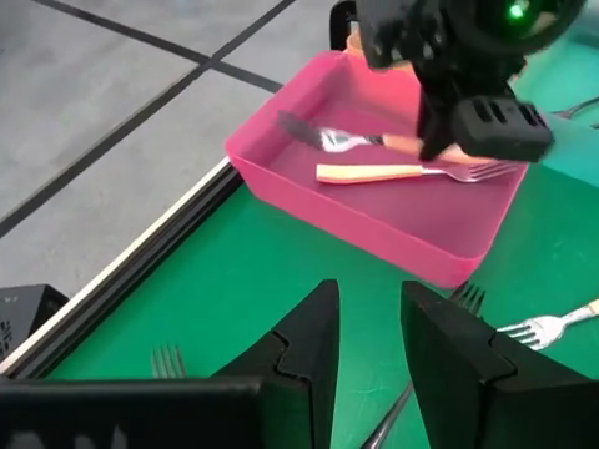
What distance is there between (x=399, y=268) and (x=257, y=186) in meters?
0.159

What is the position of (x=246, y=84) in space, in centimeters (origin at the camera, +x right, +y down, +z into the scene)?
(-24.8, -66.7, 195.0)

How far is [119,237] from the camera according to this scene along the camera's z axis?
4.987 feet

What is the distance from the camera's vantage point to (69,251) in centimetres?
151.8

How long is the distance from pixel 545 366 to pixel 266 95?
1.930m

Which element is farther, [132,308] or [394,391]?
[132,308]

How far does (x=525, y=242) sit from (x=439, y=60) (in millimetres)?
202

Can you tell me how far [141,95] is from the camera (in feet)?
6.576

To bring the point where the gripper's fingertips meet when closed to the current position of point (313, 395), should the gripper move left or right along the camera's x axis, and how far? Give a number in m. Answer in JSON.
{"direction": "left", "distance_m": 0.017}

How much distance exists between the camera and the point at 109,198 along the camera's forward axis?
1.639m

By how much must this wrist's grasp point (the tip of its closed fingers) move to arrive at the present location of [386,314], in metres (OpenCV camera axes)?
(0.055, 0.057, 0.230)

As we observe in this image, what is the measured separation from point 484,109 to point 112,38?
2.600 metres

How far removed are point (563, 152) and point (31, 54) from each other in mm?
2761

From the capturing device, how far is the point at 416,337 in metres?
0.089

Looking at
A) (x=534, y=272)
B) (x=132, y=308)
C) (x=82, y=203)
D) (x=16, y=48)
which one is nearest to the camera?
(x=534, y=272)

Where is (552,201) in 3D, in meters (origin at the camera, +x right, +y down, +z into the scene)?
(0.250, -0.023, 0.379)

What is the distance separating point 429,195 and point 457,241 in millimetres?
59

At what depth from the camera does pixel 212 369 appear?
33.5cm

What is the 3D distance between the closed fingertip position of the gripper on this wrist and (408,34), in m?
0.189

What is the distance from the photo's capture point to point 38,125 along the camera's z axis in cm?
196.9

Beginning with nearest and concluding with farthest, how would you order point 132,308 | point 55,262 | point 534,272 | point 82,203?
point 534,272
point 132,308
point 55,262
point 82,203

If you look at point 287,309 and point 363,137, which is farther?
point 363,137

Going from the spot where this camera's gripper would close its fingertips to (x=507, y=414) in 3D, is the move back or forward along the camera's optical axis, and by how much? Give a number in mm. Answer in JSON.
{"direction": "back", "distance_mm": 56}

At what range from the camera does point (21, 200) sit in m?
1.701

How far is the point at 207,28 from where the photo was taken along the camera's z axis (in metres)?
2.294

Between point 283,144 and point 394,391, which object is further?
point 283,144

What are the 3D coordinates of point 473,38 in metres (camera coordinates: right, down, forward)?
(0.101, -0.108, 0.226)
